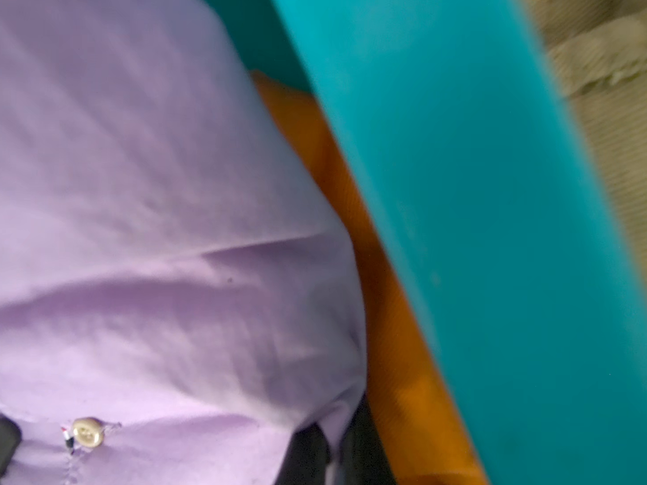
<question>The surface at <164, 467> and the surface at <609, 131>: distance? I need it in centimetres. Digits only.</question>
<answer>16.5</answer>
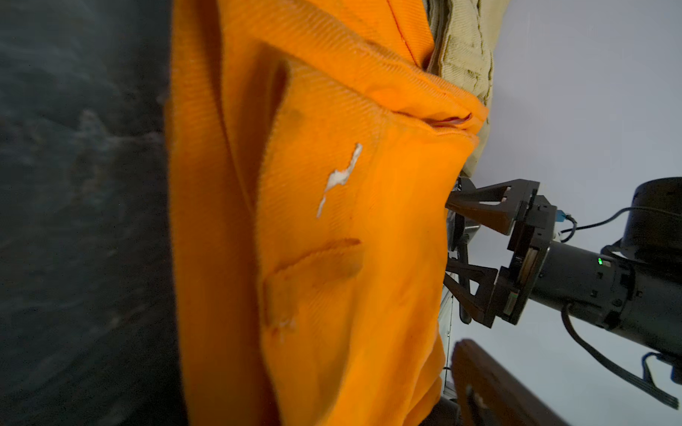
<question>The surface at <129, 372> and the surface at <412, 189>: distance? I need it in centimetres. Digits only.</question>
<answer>14.2</answer>
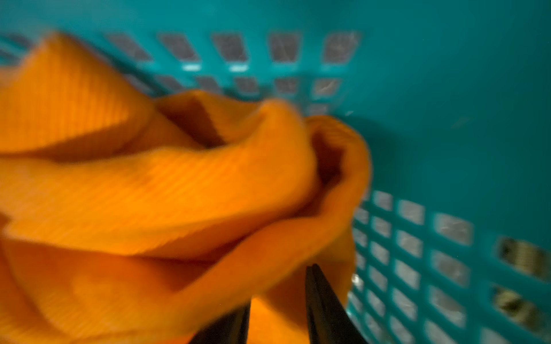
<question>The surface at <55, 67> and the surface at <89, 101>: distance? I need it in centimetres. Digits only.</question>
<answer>0.9</answer>
